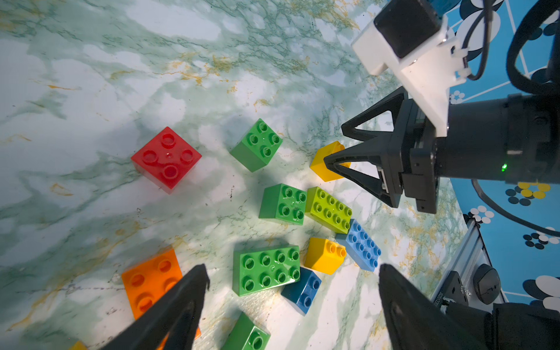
If the green square brick near (x=255, y=150) drifted to the left in the image and the red square didn't move, would the two get closer horizontally? Format: JSON -> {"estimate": "yes"}
Moving your eyes downward from the top of the picture, which do you hit first: the red square or the blue brick near (x=300, y=292)? Format: JSON -> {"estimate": "the red square"}
If you extend the line from the blue brick near (x=300, y=292) through the red square beyond the red square, does it keep heading left or right horizontally? Format: JSON -> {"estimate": "left"}
Cropping away the upper part of the picture bit by bit, which of the blue brick near (x=300, y=292) or the red square is the last to remain? Format: JSON -> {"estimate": "the blue brick"}
